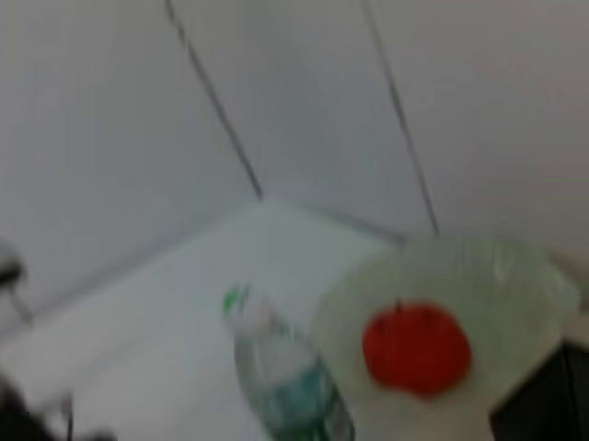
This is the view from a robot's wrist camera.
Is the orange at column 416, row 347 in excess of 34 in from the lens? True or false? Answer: False.
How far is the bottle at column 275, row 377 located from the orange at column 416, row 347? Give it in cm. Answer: 12.7 cm or so.
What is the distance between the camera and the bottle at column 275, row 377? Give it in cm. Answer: 36.2 cm, roughly.
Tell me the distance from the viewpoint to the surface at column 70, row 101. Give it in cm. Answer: I'd say 75.7 cm.
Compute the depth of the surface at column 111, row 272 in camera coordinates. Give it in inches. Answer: It's roughly 31.0 in from the lens.
